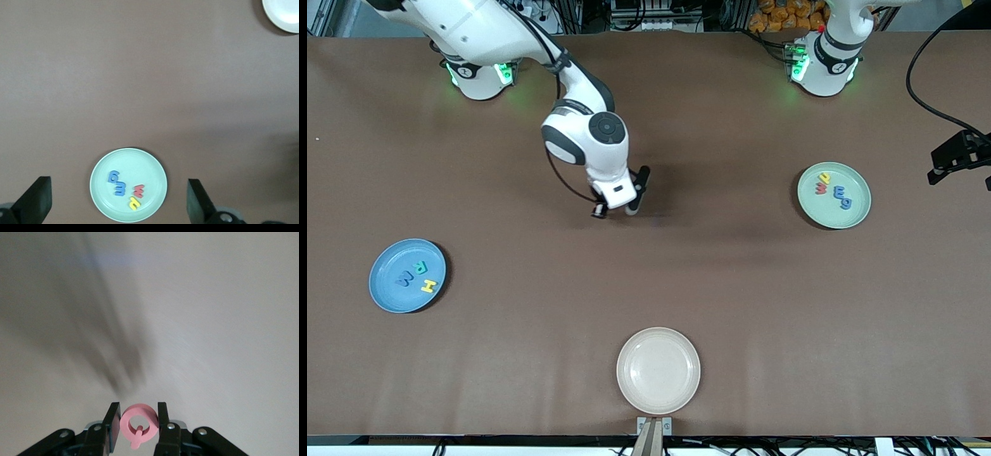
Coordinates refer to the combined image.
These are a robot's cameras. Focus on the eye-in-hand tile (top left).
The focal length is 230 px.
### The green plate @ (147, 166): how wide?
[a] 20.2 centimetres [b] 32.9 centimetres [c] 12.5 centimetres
a

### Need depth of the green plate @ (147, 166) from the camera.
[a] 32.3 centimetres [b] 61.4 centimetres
b

